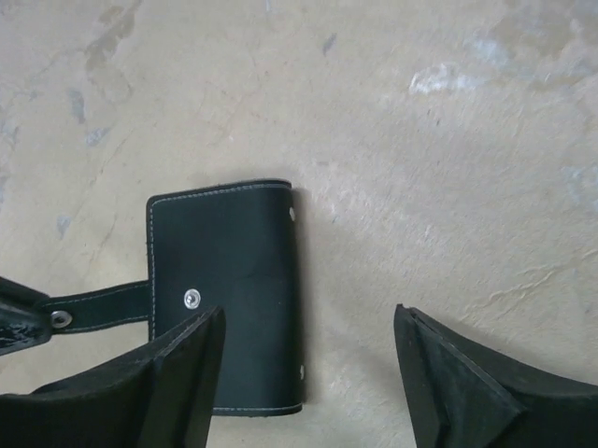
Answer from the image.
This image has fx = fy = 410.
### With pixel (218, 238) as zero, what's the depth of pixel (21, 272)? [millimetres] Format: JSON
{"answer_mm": 133}

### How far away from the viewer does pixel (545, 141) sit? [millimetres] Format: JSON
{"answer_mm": 150}

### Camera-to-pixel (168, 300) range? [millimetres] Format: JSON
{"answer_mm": 198}

